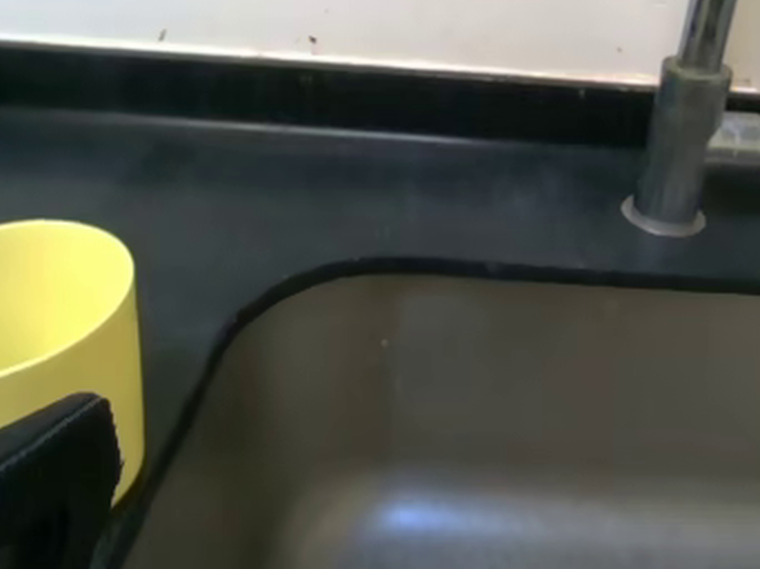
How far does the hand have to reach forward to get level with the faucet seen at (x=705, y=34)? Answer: Around 30.0 cm forward.
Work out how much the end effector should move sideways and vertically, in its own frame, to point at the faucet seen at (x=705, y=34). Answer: The gripper should go 11.6 cm right and 2.7 cm down.
